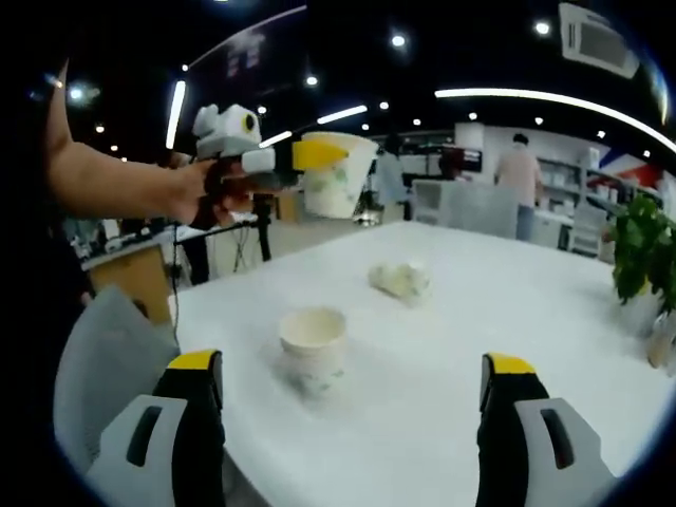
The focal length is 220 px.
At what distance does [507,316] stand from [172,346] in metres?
1.922

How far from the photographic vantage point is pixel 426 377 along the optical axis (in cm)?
25.3

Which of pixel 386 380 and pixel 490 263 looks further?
pixel 490 263

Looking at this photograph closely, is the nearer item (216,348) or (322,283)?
(216,348)

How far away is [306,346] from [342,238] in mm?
772

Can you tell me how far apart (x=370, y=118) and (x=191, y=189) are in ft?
20.468

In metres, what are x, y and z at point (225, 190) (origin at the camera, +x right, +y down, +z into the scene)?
(-0.142, -0.077, 0.222)

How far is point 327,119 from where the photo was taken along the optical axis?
4468 millimetres

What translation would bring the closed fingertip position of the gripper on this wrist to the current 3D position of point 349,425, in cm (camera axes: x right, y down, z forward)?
(-1.1, 12.8, 6.7)

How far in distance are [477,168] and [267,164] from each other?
127.23 inches

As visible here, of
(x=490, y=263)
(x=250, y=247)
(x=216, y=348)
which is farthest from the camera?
(x=250, y=247)

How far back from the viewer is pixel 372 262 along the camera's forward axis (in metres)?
0.670

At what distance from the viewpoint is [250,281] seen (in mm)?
561

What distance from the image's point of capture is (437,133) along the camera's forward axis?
476.4 cm

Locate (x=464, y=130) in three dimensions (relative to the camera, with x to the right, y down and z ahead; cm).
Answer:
(274.1, -300.4, 417.4)

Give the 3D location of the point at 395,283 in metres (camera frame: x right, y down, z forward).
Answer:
(0.096, 0.054, 0.447)

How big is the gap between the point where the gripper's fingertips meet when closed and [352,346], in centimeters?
21.5

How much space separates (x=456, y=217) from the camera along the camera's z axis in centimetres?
109.8

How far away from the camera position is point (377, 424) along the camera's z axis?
194 millimetres

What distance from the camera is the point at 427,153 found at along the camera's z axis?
16.847 feet

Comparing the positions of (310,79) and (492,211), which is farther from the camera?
(310,79)

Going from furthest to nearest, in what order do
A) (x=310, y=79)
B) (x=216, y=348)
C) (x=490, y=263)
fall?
(x=310, y=79), (x=490, y=263), (x=216, y=348)

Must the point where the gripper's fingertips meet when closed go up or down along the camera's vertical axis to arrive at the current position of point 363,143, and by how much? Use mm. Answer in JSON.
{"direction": "up", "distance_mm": 166}

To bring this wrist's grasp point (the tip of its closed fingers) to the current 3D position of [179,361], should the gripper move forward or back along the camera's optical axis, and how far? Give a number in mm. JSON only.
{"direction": "back", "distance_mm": 50}

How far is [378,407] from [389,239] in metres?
0.750

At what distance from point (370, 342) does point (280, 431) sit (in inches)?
7.69

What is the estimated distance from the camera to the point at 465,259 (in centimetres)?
66.6
